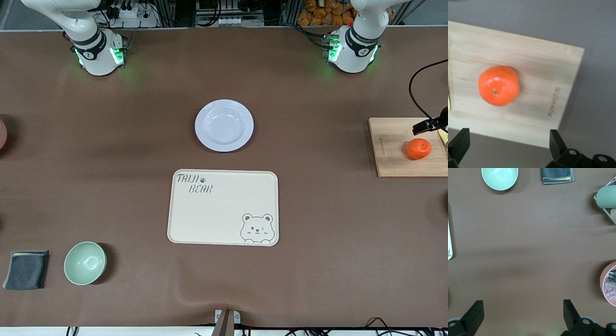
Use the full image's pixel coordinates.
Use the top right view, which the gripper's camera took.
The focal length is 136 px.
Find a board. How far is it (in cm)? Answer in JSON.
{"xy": [545, 69], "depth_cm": 26.9}
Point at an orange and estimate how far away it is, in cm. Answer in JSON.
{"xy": [499, 85], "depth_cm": 22.7}
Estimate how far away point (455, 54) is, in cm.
27.0
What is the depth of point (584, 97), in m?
0.29
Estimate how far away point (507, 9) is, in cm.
25.2
